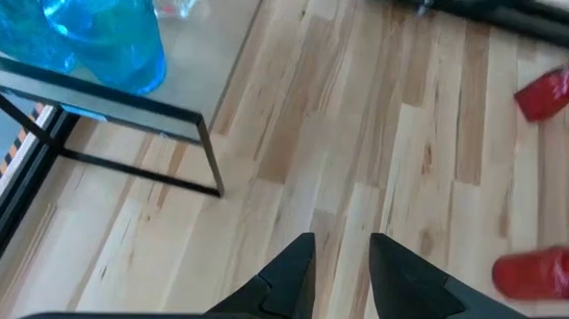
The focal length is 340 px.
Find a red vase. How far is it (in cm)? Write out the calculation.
Location: (544, 274)
Edge pixels: (553, 246), (554, 298)
Span in pixels = sqrt((554 - 553)^2 + (298 - 246)^2) = 52 px
True span ≈ 5.4 cm
Distance = focal length * true span / span in pixels = 340 * 5.4 / 52 = 35.3 cm
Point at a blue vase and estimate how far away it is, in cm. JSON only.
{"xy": [109, 29], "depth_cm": 22.5}
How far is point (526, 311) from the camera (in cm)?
42.5
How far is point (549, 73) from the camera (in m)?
0.478
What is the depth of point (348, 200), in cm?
44.0
